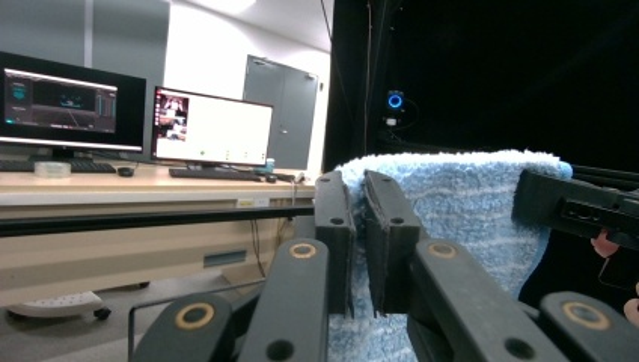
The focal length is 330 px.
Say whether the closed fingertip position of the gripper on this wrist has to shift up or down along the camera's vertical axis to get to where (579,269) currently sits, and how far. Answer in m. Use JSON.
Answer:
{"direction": "down", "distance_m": 0.243}

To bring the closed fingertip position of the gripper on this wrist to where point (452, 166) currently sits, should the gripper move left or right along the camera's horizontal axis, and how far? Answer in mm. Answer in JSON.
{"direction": "right", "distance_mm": 47}

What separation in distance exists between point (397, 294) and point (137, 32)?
202.3 centimetres

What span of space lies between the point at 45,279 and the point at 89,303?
454mm

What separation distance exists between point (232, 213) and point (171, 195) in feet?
1.06

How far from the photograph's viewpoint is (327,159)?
1.46 meters

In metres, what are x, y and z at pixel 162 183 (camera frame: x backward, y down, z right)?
(-1.362, 0.008, -0.660)

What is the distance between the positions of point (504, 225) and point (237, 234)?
1535 mm

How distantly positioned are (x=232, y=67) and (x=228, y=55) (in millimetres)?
168

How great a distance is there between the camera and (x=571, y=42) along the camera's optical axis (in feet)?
3.31

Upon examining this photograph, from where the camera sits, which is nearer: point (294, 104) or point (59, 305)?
point (59, 305)

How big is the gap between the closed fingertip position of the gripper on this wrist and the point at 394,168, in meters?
0.02

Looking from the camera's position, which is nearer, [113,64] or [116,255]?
[116,255]

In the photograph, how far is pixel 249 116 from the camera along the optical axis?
1.83 metres

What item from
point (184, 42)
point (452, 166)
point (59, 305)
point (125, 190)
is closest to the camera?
point (452, 166)

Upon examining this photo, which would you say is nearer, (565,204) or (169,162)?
(565,204)

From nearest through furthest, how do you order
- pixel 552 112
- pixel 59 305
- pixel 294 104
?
pixel 552 112, pixel 59 305, pixel 294 104

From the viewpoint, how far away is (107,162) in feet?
5.04

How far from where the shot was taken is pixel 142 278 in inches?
53.44

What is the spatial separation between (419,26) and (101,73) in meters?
1.42

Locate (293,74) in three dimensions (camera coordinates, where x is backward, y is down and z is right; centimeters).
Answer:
(-529.1, -172.4, -43.5)

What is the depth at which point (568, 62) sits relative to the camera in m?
1.01

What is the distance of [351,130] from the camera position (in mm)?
1489

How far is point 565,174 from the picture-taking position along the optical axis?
0.16 m

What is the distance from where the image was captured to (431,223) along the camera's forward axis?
5.41 inches

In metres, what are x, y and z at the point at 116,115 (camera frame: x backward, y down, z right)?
(-1.504, -0.305, -0.941)

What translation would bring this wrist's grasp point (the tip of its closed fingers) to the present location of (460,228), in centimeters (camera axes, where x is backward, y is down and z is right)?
(-3.5, 1.4, 5.5)
